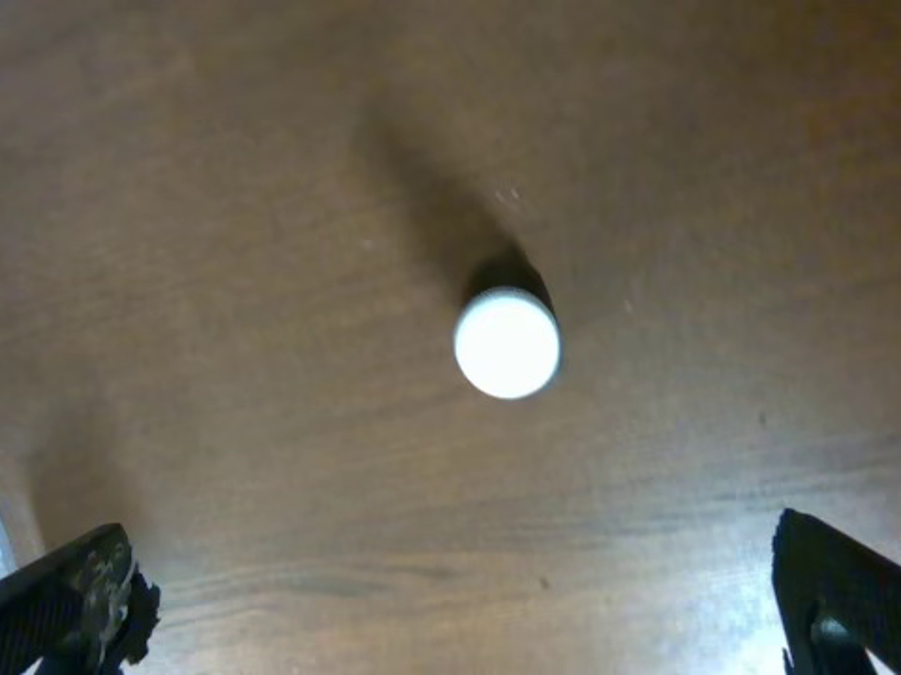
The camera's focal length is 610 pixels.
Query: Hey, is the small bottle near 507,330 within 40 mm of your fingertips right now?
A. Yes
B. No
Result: B. No
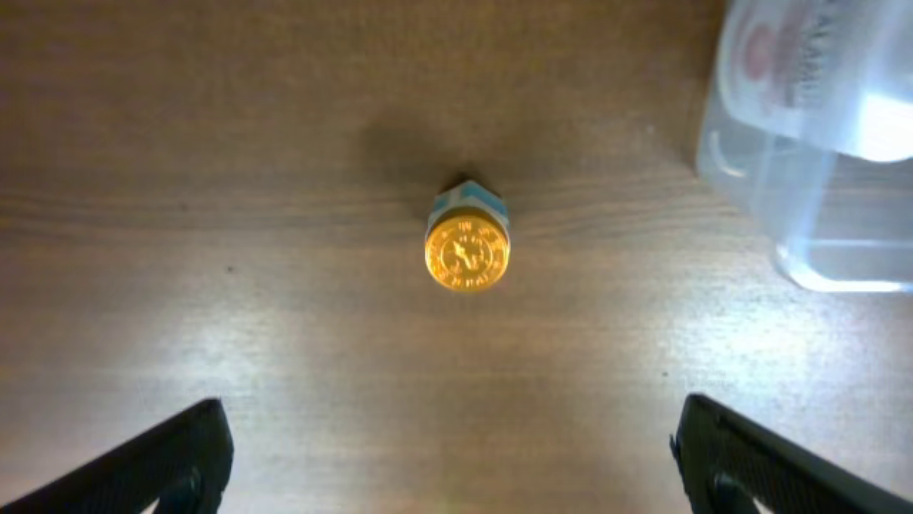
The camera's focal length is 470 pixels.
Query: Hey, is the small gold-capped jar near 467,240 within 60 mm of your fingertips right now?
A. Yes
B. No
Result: B. No
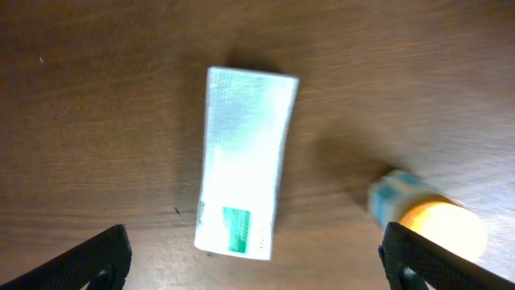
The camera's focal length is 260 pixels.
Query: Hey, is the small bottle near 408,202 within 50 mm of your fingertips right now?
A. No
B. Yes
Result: A. No
